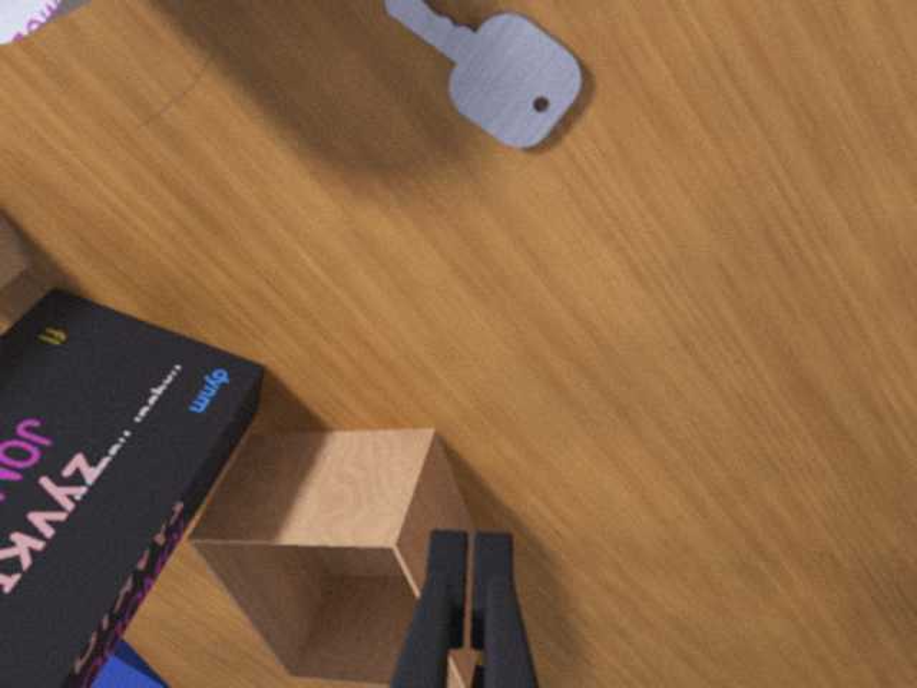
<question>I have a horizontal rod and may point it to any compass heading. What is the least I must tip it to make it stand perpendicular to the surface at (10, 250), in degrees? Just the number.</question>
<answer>0</answer>
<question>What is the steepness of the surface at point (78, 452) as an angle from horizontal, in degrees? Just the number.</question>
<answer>90</answer>
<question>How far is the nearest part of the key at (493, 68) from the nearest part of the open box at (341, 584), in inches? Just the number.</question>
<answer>4.4</answer>
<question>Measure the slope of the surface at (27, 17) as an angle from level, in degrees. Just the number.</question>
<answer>0</answer>
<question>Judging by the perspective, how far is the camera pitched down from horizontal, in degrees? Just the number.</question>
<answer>49</answer>
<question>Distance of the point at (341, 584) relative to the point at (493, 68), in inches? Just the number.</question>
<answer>9.3</answer>
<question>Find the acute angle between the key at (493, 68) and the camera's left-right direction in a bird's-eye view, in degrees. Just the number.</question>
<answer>32</answer>
